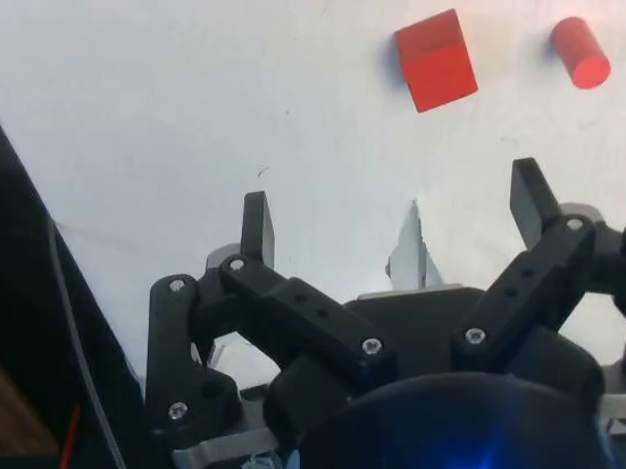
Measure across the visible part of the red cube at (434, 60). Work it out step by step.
Real size ≈ 4.7 cm
Opposite edges: (403, 71), (466, 50)
Size in pixels = sqrt((466 - 403)^2 + (71 - 50)^2) = 66 px
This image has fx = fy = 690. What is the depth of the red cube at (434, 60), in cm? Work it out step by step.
Distance = focal length * real size / size in pixels = 690 * 4.7 / 66 = 49.1 cm
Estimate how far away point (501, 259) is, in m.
0.750
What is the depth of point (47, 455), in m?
1.158
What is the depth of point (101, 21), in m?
0.551
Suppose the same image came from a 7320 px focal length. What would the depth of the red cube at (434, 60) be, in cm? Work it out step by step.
Distance = focal length * real size / size in pixels = 7320 * 4.7 / 66 = 521.3 cm
